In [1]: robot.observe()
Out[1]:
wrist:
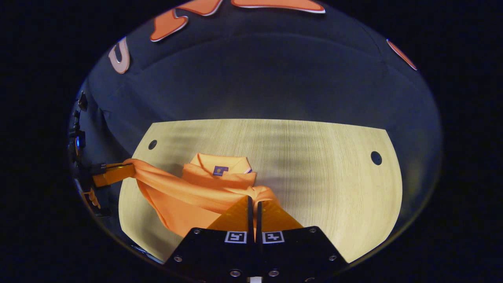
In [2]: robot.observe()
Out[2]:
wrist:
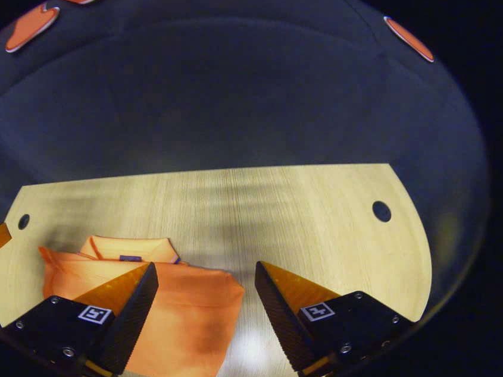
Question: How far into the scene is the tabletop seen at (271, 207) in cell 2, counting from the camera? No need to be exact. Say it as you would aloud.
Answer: three hundred thirty-four millimetres

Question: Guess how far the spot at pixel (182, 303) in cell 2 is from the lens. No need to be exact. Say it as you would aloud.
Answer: two hundred three millimetres

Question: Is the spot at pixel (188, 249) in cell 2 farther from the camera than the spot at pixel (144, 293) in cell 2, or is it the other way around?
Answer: the spot at pixel (188, 249) in cell 2

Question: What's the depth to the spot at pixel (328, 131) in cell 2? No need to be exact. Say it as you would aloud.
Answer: three hundred seven millimetres

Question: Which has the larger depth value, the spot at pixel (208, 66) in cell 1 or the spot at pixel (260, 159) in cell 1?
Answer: the spot at pixel (260, 159) in cell 1

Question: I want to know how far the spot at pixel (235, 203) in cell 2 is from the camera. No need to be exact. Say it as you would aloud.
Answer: three hundred thirty-four millimetres

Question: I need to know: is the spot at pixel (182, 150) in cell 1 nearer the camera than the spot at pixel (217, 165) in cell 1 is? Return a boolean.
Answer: false

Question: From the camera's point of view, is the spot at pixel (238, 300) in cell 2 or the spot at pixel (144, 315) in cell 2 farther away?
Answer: the spot at pixel (238, 300) in cell 2

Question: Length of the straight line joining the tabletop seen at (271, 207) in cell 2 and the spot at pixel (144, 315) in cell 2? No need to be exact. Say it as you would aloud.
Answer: two hundred seventy-five millimetres

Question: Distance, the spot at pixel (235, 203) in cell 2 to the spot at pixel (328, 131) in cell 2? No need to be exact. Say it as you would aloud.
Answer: two hundred twenty-two millimetres

